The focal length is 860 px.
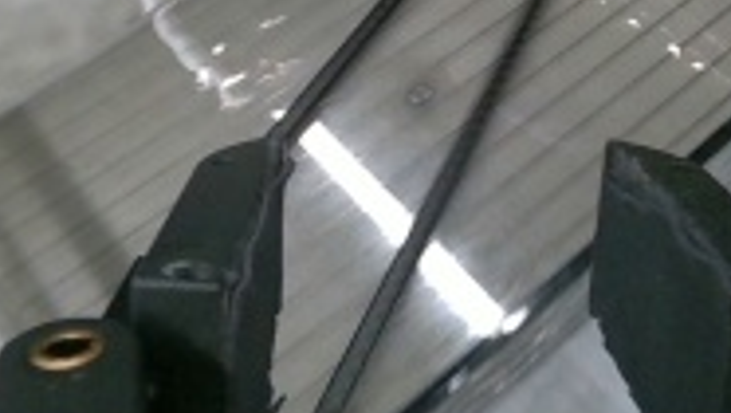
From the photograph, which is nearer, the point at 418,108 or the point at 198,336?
the point at 198,336

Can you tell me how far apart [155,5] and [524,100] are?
11.4cm

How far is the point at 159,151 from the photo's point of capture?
0.782ft

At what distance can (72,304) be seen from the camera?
0.220 metres

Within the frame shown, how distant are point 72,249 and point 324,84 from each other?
83 mm

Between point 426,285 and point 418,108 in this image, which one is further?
point 418,108

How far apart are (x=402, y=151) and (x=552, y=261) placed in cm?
5.0

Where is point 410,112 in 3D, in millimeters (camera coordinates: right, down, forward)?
(13, -27, 241)

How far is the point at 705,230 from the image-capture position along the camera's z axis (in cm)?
7.9

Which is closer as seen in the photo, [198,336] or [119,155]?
[198,336]

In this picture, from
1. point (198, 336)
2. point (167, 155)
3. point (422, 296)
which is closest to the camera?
point (198, 336)

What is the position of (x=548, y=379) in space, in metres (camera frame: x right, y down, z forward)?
(0.043, 0.041, 0.208)

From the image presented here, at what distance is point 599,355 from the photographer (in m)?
0.210

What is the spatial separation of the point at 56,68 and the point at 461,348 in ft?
0.462

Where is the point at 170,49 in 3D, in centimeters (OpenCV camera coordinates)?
(-5.8, -4.7, 25.3)

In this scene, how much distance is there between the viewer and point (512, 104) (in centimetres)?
24.2

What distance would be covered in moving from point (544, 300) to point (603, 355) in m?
0.082

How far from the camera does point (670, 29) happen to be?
0.253 meters

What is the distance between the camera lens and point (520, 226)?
225 mm

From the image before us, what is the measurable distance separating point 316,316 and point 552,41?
0.108 metres

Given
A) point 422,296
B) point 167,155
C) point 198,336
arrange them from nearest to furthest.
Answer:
point 198,336
point 422,296
point 167,155

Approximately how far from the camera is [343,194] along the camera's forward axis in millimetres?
231

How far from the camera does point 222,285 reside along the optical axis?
7.1 centimetres
